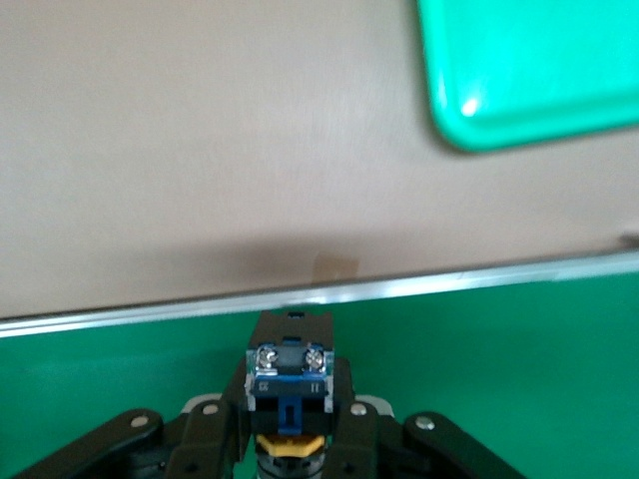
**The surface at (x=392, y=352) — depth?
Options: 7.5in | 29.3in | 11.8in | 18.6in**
7.5in

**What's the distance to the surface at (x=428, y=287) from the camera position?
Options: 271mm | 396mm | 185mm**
185mm

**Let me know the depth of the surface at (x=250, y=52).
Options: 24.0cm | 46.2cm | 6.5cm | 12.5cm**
24.0cm

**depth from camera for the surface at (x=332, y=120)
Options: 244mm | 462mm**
244mm

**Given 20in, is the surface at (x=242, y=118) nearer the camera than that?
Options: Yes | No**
Yes

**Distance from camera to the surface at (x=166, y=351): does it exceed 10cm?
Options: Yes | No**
Yes

